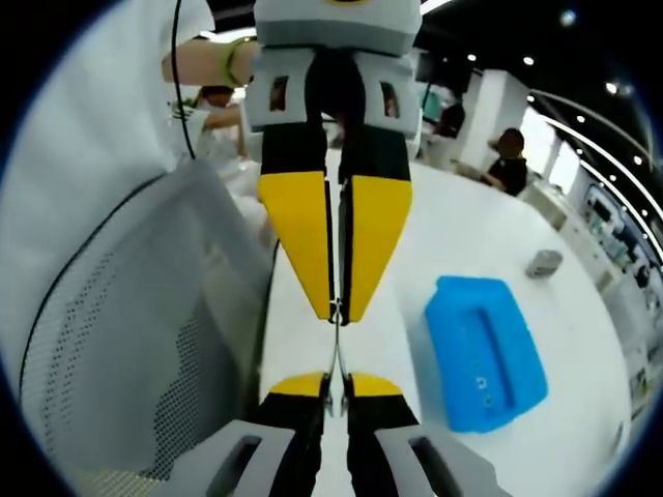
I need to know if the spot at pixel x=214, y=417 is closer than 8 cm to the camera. nope
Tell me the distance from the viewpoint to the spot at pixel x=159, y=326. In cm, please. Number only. 14.3
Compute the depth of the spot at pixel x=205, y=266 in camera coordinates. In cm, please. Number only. 20.1
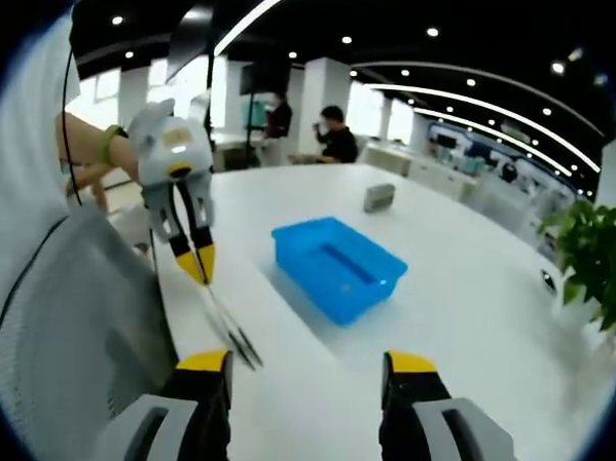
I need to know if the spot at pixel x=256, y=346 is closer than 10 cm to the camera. nope
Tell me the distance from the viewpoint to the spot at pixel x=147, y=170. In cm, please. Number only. 15.8
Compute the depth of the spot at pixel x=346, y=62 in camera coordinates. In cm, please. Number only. 322.5
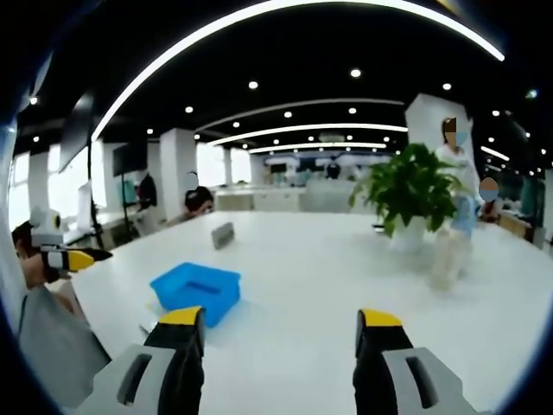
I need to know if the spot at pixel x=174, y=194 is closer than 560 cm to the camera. yep
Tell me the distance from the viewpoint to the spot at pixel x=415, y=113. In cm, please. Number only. 189.1
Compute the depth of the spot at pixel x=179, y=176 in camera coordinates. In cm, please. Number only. 347.4
